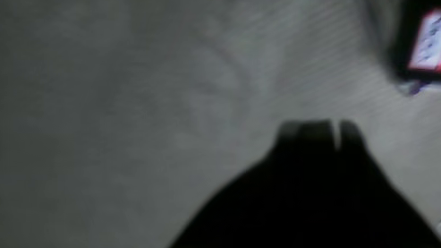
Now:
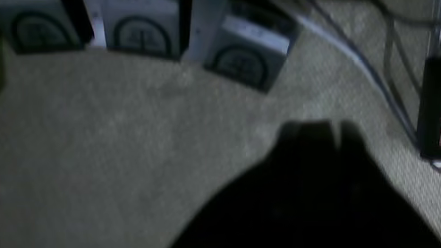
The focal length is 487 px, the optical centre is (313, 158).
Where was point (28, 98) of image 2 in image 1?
out of view
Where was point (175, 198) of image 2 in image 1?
[136, 97]
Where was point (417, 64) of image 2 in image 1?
out of view
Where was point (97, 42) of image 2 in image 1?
out of view
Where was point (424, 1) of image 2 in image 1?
out of view
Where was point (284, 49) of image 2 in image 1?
out of view
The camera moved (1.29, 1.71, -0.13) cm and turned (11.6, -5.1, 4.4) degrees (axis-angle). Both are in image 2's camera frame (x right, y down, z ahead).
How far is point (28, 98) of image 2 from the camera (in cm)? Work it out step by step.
Same point in image 1: out of view, so can't triangulate
Estimated depth ≈ 69.8 cm
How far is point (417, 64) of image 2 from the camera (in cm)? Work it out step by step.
Same point in image 1: out of view, so can't triangulate
Estimated depth ≈ 65.8 cm
